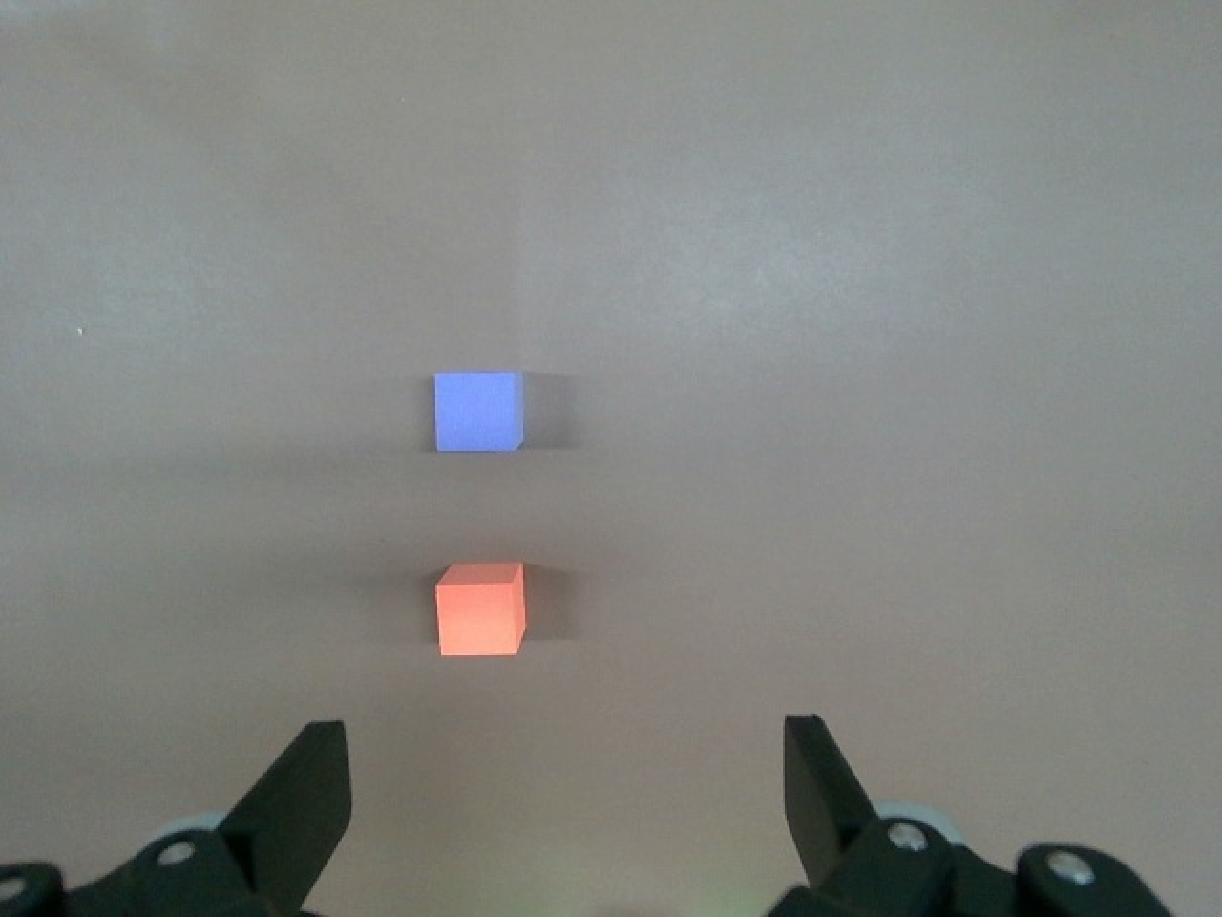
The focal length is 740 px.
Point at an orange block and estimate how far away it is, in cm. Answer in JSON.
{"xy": [482, 597], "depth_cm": 59.2}
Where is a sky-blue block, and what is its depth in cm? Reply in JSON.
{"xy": [482, 419], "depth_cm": 56.5}
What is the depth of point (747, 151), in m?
0.588
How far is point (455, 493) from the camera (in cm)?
64.0
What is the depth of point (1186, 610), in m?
0.644
